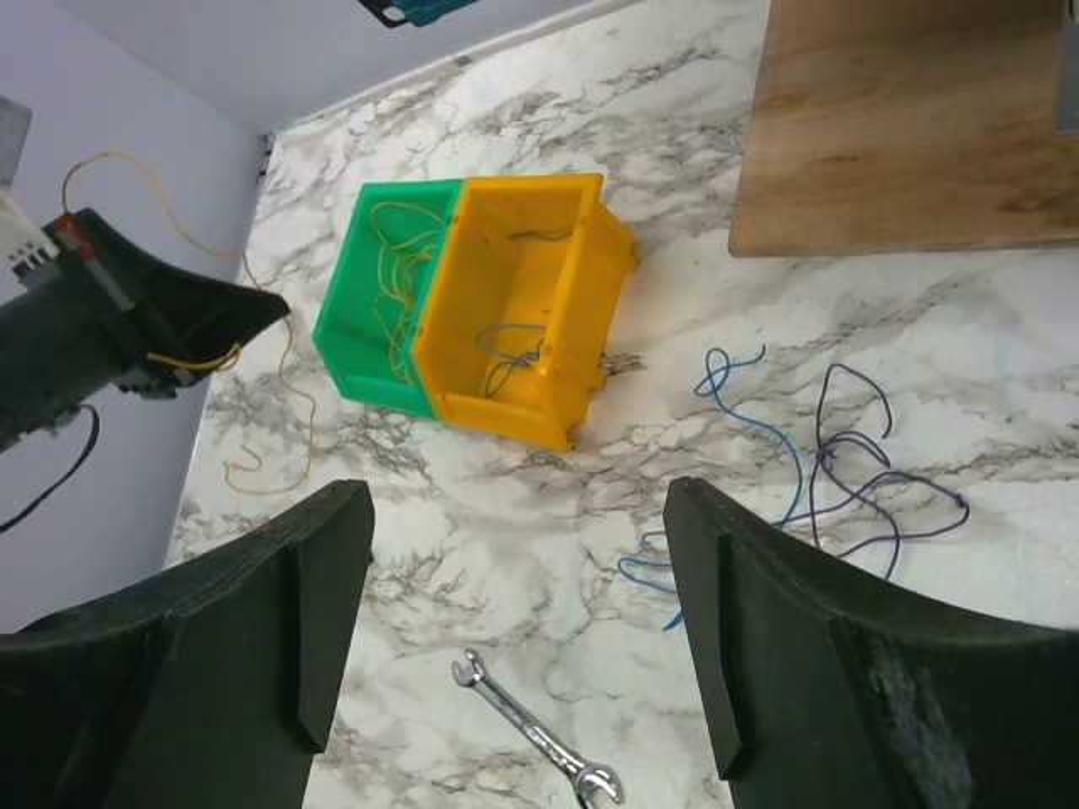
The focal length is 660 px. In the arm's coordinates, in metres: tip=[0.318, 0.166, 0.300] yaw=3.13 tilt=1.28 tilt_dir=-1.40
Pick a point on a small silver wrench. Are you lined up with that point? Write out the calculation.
Small silver wrench: pixel (590, 779)
Spot straight below the gripper: (802, 587)
Error right in the picture ≈ -0.143 m
Error up in the picture ≈ -0.108 m
Picture right, in the arm's axes = (cos(yaw), sin(yaw)) = (cos(3.13), sin(3.13)) = (-1.000, 0.012)
Picture up, in the arm's axes = (-sin(yaw), cos(yaw)) = (-0.012, -1.000)
Move = error right · picture right + error up · picture up = -0.143 · (-1.000, 0.012) + (-0.108) · (-0.012, -1.000) = (0.144, 0.106) m
Target = tip + move = (0.318, 0.166) + (0.144, 0.106) = (0.462, 0.272) m
Distance to move = √(0.144² + 0.106²) = 0.179 m
Lined up (within 0.02 m)? 0.179 ≥ 0.02, so no
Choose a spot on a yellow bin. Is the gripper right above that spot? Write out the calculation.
Yellow bin: pixel (536, 260)
Spot straight below the gripper: (802, 587)
Error right in the picture ≈ -0.166 m
Error up in the picture ≈ 0.267 m
Picture right, in the arm's axes = (cos(yaw), sin(yaw)) = (cos(3.13), sin(3.13)) = (-1.000, 0.012)
Picture up, in the arm's axes = (-sin(yaw), cos(yaw)) = (-0.012, -1.000)
Move = error right · picture right + error up · picture up = -0.166 · (-1.000, 0.012) + 0.267 · (-0.012, -1.000) = (0.163, -0.269) m
Target = tip + move = (0.318, 0.166) + (0.163, -0.269) = (0.481, -0.103) m
Distance to move = √(0.163² + (-0.269)²) = 0.315 m
Lined up (within 0.02 m)? 0.315 ≥ 0.02, so no
